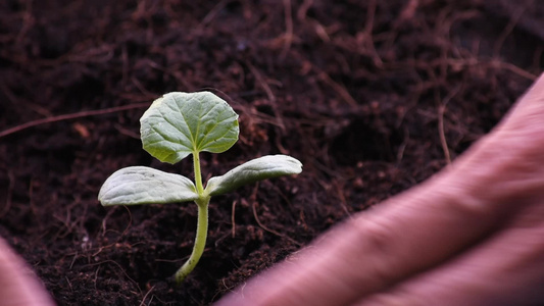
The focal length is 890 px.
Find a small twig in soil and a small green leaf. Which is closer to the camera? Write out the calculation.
Small twig in soil: at (442, 122), depth ≈ 38.6 cm
Small green leaf: at (145, 188), depth ≈ 27.2 cm
Depths: 27.2 < 38.6
Answer: small green leaf
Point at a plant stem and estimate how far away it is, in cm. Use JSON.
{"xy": [197, 241], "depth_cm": 29.2}
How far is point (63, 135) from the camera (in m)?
0.382
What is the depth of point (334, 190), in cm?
35.2
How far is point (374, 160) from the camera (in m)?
0.376
